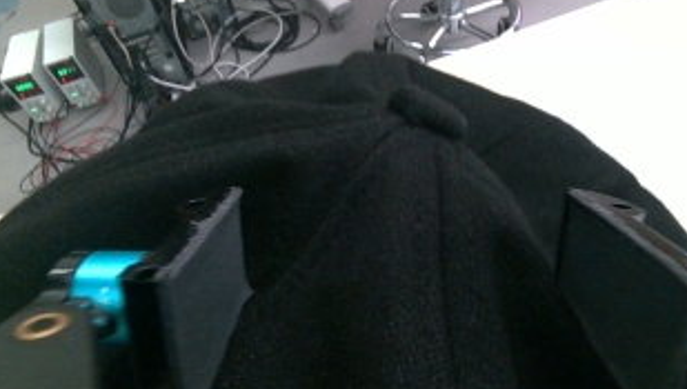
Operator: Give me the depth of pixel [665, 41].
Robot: approximately 0.26 metres
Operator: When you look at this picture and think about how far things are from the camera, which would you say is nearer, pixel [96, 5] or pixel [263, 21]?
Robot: pixel [96, 5]
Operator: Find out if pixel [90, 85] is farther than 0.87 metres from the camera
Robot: yes
